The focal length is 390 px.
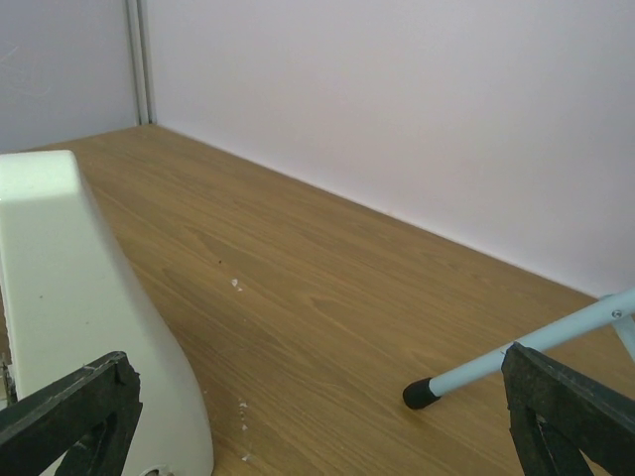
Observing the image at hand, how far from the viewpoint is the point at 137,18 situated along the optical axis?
0.70 metres

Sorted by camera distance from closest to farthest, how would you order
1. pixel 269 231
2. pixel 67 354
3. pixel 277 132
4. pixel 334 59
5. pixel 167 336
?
1. pixel 67 354
2. pixel 167 336
3. pixel 269 231
4. pixel 334 59
5. pixel 277 132

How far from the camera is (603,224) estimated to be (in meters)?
0.45

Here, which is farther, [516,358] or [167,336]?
[167,336]

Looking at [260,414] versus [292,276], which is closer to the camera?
[260,414]

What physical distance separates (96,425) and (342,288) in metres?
0.34

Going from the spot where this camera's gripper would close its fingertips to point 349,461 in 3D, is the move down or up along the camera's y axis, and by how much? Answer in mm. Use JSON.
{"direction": "down", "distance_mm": 118}

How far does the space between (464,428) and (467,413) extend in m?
0.02

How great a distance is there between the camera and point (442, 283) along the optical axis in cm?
44.7

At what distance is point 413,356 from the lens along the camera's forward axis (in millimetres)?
348

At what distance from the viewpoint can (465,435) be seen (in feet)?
0.94

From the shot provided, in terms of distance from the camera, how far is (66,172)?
0.14 metres

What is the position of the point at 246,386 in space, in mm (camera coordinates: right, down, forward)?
(-56, 114, 301)

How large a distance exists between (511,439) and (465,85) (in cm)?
38.7

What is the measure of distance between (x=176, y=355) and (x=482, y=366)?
0.647ft

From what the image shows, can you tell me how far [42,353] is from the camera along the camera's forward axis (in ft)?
0.49

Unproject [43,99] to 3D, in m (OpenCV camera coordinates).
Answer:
(-0.458, -0.232, 0.637)

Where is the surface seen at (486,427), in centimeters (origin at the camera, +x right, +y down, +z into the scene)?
(12.9, 14.5, 29.6)

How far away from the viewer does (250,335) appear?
344mm

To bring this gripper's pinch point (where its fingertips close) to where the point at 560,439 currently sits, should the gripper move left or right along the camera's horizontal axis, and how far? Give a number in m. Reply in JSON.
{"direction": "right", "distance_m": 0.050}

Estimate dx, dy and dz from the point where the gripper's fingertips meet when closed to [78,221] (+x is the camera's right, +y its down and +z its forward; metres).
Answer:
(-0.088, -0.039, 0.044)

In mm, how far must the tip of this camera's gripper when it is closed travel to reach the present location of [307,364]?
241

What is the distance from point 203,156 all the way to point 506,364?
64.5cm

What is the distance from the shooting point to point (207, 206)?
0.52 m

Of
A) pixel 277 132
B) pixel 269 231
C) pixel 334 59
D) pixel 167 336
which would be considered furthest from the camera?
pixel 277 132

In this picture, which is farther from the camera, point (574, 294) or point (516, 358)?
point (574, 294)

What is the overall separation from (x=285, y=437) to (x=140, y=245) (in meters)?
0.27
